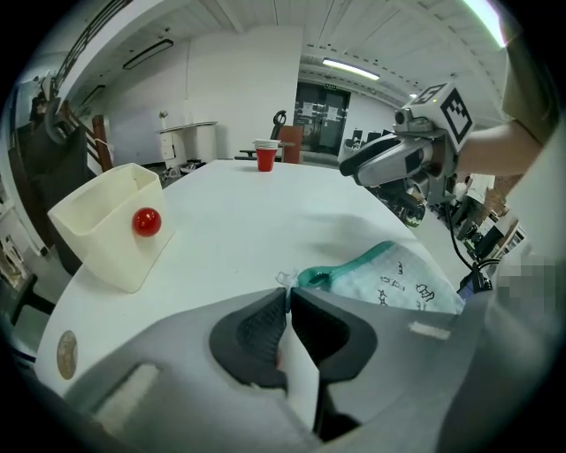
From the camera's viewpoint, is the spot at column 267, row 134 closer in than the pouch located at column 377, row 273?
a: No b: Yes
a
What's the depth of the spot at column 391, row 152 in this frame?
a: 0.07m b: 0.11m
b
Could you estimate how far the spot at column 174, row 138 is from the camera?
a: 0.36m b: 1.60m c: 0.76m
b
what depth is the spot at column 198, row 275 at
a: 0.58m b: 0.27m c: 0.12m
c
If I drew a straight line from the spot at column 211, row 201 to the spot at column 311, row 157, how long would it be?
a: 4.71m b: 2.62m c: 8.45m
a
